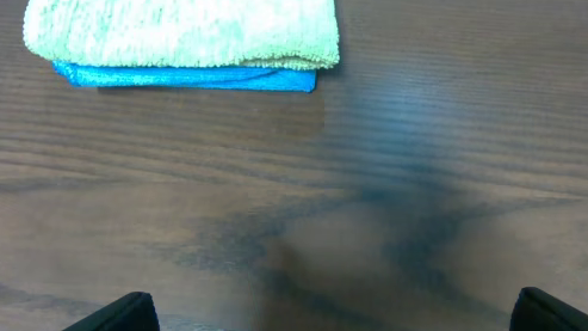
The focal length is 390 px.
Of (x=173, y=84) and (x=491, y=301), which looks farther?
(x=173, y=84)

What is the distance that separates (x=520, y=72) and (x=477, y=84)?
31 mm

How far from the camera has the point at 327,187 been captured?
21.4 cm

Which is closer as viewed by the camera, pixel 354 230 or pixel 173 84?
pixel 354 230

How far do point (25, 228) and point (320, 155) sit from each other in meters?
0.162

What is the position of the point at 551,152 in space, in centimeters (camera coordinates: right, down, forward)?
(15.0, -0.8, 21.2)

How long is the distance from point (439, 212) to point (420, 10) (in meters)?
0.146

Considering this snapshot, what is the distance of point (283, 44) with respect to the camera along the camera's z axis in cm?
20.5

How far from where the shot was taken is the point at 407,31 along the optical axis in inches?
10.07

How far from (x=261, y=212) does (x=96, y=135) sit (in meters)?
0.111

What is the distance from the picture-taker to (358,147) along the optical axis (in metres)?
0.222

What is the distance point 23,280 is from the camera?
8.06 inches

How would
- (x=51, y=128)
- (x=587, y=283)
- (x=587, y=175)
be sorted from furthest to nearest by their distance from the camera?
(x=51, y=128), (x=587, y=175), (x=587, y=283)

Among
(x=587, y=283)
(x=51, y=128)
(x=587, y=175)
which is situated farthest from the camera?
(x=51, y=128)

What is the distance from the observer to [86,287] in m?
0.201

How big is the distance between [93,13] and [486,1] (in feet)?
0.807

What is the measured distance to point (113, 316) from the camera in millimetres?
86

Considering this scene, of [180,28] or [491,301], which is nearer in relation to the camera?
[491,301]

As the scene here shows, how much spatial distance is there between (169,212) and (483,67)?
0.209 metres

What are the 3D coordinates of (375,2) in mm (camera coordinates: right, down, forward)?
(57, -114, 268)

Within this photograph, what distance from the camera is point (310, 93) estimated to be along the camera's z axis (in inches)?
9.45

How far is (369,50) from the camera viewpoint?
25.1 cm

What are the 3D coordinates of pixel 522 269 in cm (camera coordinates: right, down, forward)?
(11.7, 5.3, 18.6)
